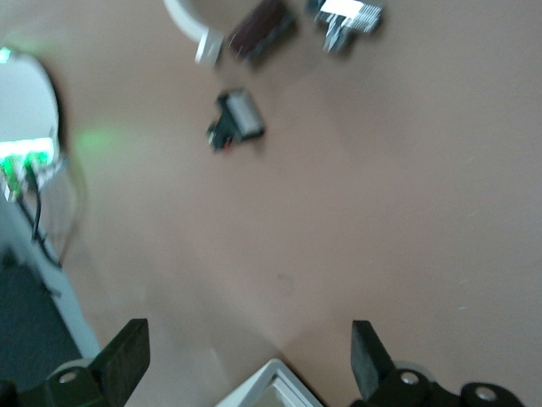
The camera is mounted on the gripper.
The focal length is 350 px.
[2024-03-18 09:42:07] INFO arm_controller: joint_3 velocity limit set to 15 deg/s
distance from camera to the surface at (482, 316)? (in mm) Number only. 286
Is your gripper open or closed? Open
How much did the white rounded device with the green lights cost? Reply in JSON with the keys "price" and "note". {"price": null, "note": "The price can't be told from the photo."}
So how far away from us is the spot located at (234, 121) in this picture? (in mm) Number only. 328
I'd like the distance from the camera to the surface at (442, 249). (in mm) Number only. 289
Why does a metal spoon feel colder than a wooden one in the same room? Metal conducts heat away from your hand faster than wood does, so it feels colder even at the same temperature.
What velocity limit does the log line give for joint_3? The velocity limit for joint_3 is 15 deg/s.
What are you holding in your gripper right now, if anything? Nothing
